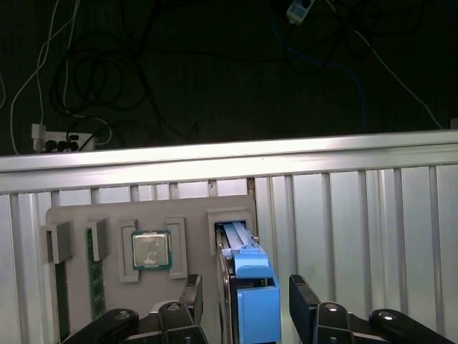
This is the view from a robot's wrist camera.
**Question:** Not the pixel distance, the real one: how far is the grey tray @ (79, 216) from the CPU @ (151, 251)? Reply in plain English.
**Answer:** About 79 mm, straight-line.

**Question:** Not the pixel distance, the real one: how far is the power strip @ (61, 137) from the RAM stick @ (90, 275)? Reply in plain English.
**Answer:** About 1014 mm, straight-line.

**Question:** Not the pixel distance, the real one: how far is the ribbed aluminium table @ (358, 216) from the disk @ (252, 309)? Reply in plain English.
**Answer:** About 210 mm, straight-line.

**Question:** closer one? the grey tray / the power strip
Reply in plain English.
**Answer:** The grey tray is nearer.

**Question:** Determine whether the CPU is narrower than 80 mm. Answer yes or no.
**Answer:** yes

